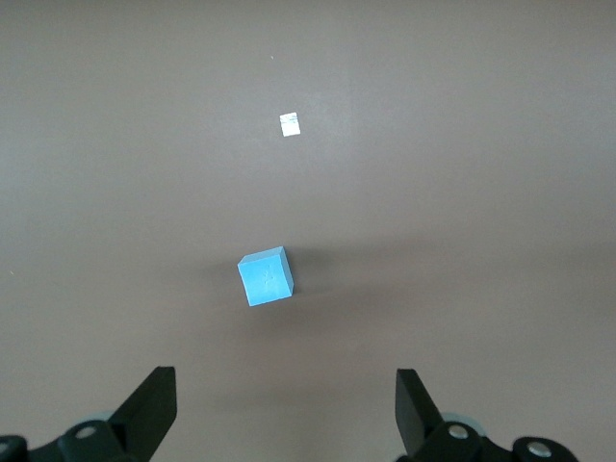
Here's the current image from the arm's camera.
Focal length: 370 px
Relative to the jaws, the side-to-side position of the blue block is 5 cm to the left.
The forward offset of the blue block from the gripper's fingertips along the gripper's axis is 35 cm.
